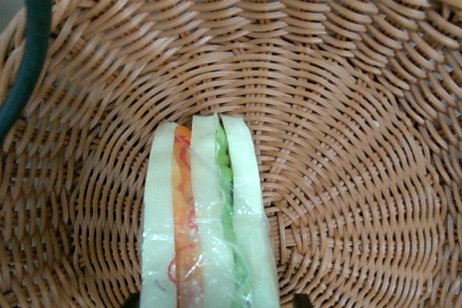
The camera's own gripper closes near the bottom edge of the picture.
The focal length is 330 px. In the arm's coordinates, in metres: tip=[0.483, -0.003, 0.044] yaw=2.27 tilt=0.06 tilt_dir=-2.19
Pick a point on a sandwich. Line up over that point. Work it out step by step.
Sandwich: pixel (203, 273)
Spot straight below the gripper: (221, 305)
Offset right in the picture ≈ -0.002 m
Offset up in the picture ≈ 0.030 m
Picture right, in the arm's axes = (cos(yaw), sin(yaw)) = (cos(2.27), sin(2.27)) = (-0.644, 0.765)
Picture up, in the arm's axes = (-sin(yaw), cos(yaw)) = (-0.765, -0.644)
Move = offset right · picture right + offset up · picture up = -0.002 · (-0.644, 0.765) + 0.030 · (-0.765, -0.644) = (-0.022, -0.021) m
Goal = tip + move = (0.483, -0.003) + (-0.022, -0.021) = (0.461, -0.024) m
Distance to move = √((-0.022)² + (-0.021)²) = 0.030 m
Lined up already (within 0.02 m)? 0.030 ≥ 0.02, so no
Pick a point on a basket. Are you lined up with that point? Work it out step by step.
Basket: pixel (383, 203)
Spot straight below the gripper: (221, 305)
Offset right in the picture ≈ 0.089 m
Offset up in the picture ≈ 0.045 m
Picture right, in the arm's axes = (cos(yaw), sin(yaw)) = (cos(2.27), sin(2.27)) = (-0.644, 0.765)
Picture up, in the arm's axes = (-sin(yaw), cos(yaw)) = (-0.765, -0.644)
Move = offset right · picture right + offset up · picture up = 0.089 · (-0.644, 0.765) + 0.045 · (-0.765, -0.644) = (-0.092, 0.039) m
Goal = tip + move = (0.483, -0.003) + (-0.092, 0.039) = (0.391, 0.036) m
Distance to move = √((-0.092)² + 0.039²) = 0.100 m
Lined up (within 0.02 m)? 0.100 ≥ 0.02, so no
